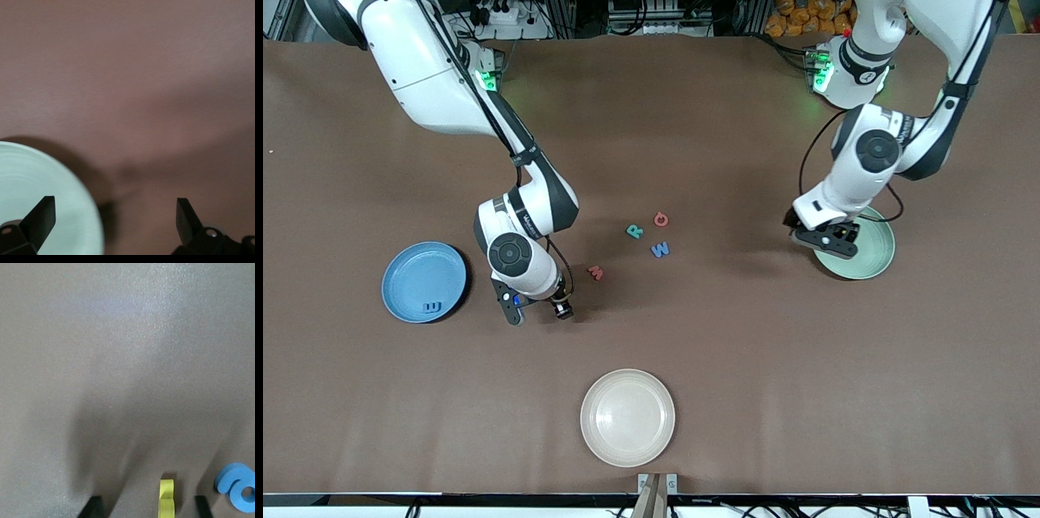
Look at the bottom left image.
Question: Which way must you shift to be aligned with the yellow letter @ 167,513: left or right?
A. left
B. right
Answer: B

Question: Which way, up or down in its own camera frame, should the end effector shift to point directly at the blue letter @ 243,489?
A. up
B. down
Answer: A

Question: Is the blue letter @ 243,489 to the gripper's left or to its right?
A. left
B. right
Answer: B

